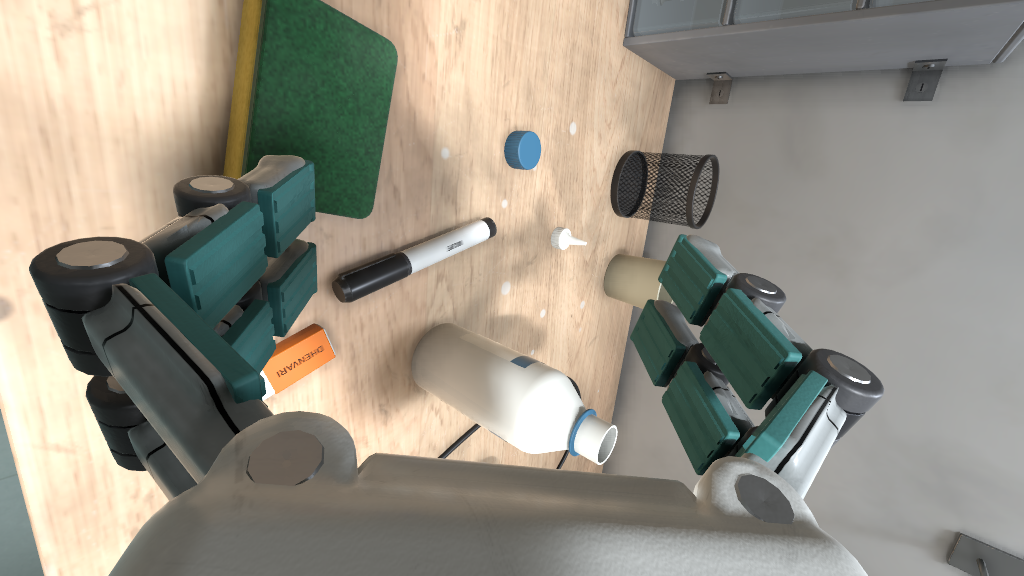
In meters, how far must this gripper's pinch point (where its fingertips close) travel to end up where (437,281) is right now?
0.188

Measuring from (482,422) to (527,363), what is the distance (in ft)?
0.166

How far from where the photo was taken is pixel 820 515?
53.1 cm

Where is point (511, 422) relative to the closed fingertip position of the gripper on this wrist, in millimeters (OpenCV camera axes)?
(6, 94, 114)

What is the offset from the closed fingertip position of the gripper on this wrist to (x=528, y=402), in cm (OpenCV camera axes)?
(1.6, 8.0, 11.1)

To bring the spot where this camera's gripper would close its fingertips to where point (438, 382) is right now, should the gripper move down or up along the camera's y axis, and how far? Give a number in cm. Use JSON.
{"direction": "down", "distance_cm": 7.8}

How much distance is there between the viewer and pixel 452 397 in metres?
0.298

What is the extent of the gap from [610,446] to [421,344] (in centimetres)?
15.5

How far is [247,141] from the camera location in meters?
0.185

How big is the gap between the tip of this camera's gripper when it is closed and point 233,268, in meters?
0.080

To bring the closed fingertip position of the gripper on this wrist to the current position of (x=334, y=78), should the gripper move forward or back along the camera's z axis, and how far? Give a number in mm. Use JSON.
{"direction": "forward", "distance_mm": 54}

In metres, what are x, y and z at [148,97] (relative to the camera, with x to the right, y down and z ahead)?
(-0.154, -0.081, 0.178)

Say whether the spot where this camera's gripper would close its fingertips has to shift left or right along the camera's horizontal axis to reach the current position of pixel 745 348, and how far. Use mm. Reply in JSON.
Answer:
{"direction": "right", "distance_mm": 66}

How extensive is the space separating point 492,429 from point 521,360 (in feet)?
0.162

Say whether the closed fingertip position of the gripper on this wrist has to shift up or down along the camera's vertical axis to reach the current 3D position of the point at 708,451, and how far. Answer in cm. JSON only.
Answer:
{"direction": "down", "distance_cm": 5.4}

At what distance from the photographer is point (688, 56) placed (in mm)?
455

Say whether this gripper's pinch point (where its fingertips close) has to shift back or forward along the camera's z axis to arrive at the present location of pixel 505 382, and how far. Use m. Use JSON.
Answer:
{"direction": "forward", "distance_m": 0.124}

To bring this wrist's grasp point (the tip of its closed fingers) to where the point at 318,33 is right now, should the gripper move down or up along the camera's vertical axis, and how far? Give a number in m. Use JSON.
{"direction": "up", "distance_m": 0.107}

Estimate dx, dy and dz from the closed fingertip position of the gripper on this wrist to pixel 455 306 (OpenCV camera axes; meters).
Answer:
(-0.041, 0.025, 0.202)

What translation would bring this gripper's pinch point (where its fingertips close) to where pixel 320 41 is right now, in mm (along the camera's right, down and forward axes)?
(-82, -104, 45)
